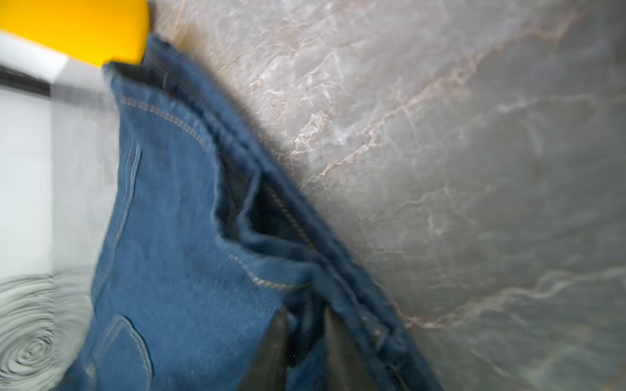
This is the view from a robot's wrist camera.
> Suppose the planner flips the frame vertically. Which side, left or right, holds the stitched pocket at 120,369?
left
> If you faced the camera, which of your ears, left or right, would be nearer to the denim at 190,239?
right
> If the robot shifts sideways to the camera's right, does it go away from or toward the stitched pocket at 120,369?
away from
